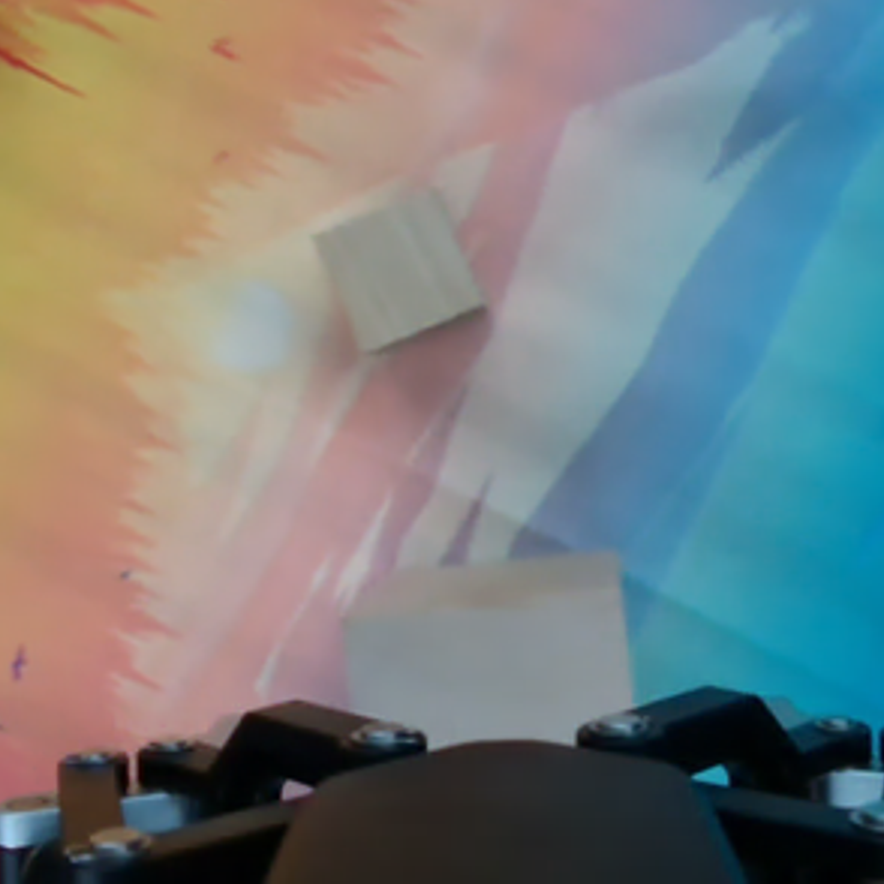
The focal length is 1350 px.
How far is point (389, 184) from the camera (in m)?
0.34
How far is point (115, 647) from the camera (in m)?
0.34
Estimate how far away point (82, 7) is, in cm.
34.5
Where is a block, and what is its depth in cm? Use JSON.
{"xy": [488, 656], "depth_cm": 27.7}
